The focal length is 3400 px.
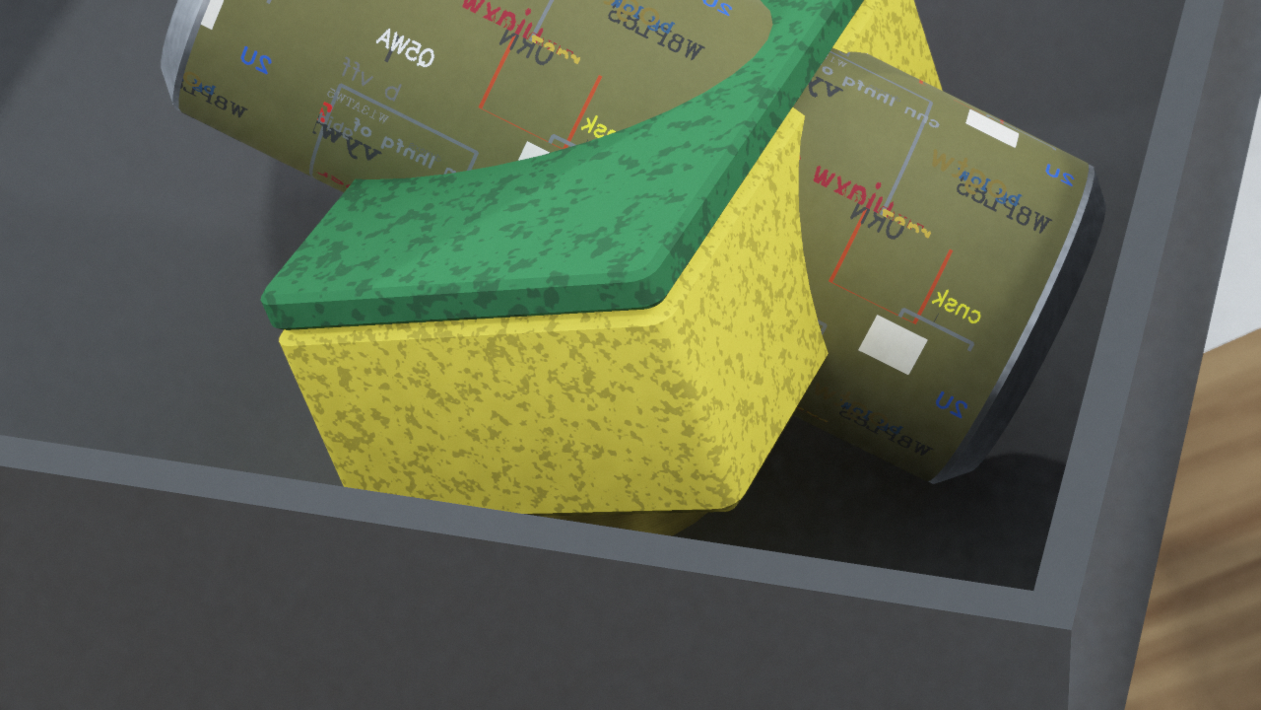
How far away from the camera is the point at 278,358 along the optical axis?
0.557m

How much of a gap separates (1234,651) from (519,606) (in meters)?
0.128

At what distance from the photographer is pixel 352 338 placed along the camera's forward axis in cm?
47.1

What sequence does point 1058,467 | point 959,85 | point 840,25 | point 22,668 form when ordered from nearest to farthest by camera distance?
point 22,668 → point 840,25 → point 1058,467 → point 959,85

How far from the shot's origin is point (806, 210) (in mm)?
481

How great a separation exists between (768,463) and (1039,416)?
44 mm

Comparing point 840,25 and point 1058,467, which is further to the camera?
point 1058,467

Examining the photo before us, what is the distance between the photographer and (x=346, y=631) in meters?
0.436

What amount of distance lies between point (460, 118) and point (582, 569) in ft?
0.296

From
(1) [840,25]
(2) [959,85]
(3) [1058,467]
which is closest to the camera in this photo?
(1) [840,25]

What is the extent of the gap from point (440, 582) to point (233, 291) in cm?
15.7

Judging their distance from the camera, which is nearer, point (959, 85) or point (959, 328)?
point (959, 328)

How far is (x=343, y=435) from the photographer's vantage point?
0.482 meters

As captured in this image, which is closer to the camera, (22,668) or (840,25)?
(22,668)

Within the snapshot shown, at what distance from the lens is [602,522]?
20.22 inches

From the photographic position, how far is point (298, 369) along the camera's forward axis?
0.478m

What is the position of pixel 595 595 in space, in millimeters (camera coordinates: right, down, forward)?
(-4, 30, 419)

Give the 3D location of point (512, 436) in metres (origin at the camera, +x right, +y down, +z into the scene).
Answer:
(-0.016, 0.011, 0.469)

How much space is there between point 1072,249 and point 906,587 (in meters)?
0.093

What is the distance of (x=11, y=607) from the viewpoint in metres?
0.451

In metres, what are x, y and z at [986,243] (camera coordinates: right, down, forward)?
(0.051, -0.016, 0.482)

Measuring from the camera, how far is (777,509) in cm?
52.4

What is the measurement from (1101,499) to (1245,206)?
17.2 centimetres
